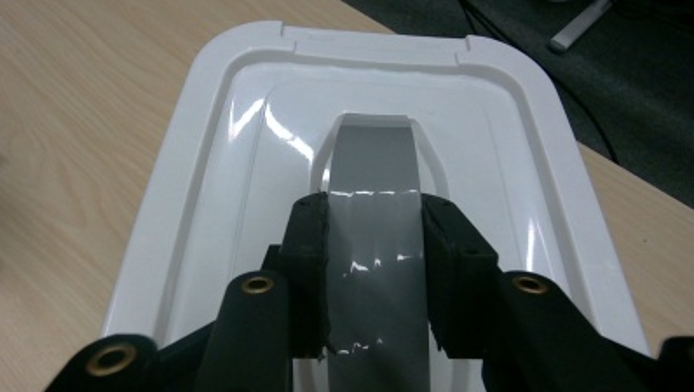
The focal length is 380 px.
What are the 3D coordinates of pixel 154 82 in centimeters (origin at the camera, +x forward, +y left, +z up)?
(35.5, 18.4, 10.8)

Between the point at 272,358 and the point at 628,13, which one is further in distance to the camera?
the point at 628,13

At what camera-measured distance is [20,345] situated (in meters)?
0.235

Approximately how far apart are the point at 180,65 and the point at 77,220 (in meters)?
0.178

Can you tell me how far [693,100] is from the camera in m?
1.406

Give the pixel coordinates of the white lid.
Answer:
(231, 164)

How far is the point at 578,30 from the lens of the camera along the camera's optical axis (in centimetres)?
148.8

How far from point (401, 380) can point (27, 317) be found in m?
0.278

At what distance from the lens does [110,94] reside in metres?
0.343

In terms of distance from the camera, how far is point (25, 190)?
287 mm

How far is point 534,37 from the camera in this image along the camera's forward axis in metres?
1.493

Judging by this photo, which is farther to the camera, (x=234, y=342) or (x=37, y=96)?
(x=37, y=96)

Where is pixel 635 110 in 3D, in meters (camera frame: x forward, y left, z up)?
(1.344, -1.010, 0.299)

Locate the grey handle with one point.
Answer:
(374,164)

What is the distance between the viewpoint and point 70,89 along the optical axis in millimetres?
341

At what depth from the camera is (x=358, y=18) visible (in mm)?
438

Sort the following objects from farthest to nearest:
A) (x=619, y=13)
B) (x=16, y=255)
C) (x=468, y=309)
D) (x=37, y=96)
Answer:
1. (x=619, y=13)
2. (x=37, y=96)
3. (x=16, y=255)
4. (x=468, y=309)

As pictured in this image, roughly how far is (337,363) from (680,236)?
0.387 meters
